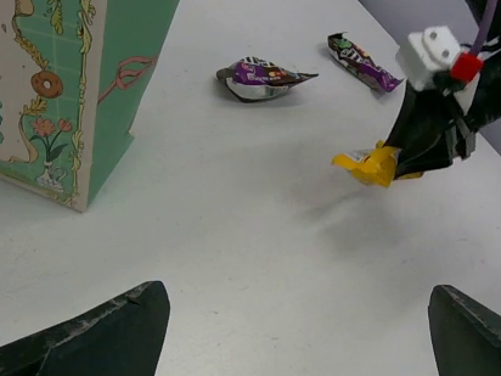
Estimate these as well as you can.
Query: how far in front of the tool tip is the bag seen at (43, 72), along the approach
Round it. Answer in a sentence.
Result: Looking down the gripper's axis, the fingertips are behind the bag by 8 inches.
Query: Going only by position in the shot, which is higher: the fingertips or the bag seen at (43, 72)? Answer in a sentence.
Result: In the shot, the bag seen at (43, 72) appears higher than the fingertips.
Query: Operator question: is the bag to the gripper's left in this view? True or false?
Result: true
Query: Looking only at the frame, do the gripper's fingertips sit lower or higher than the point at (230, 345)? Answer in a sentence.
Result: In the frame, the gripper's fingertips appear higher than the point at (230, 345).
